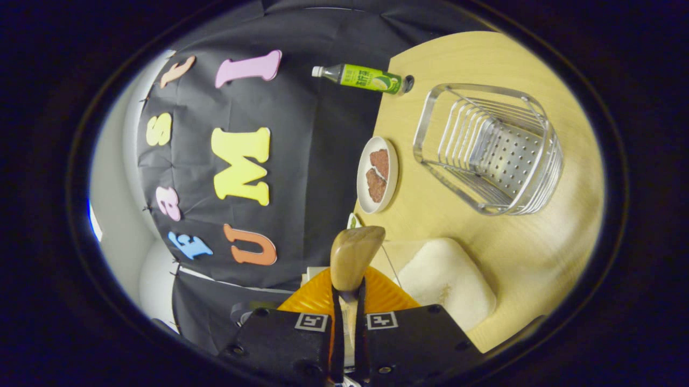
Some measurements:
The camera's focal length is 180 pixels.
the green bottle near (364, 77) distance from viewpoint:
0.27 m
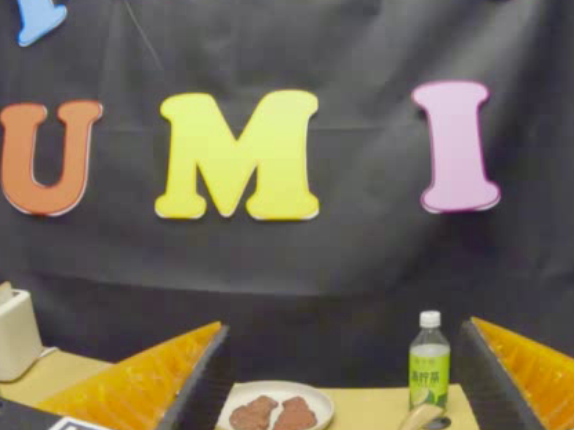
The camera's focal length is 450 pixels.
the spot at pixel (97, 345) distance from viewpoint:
0.93 m
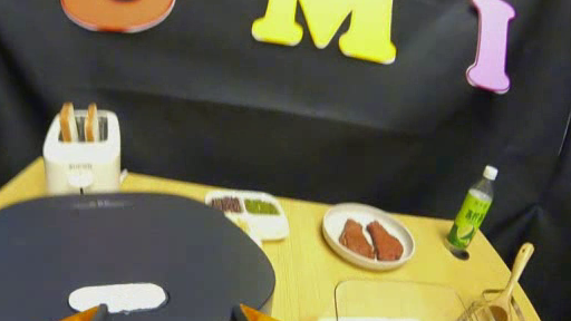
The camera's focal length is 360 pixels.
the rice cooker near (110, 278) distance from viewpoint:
0.20 m
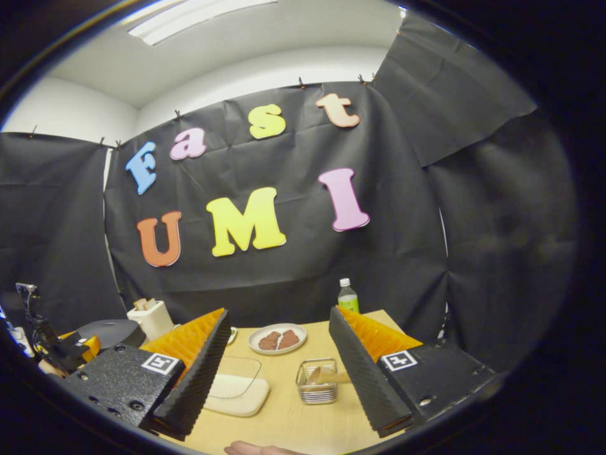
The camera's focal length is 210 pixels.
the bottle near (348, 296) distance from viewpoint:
0.57 m
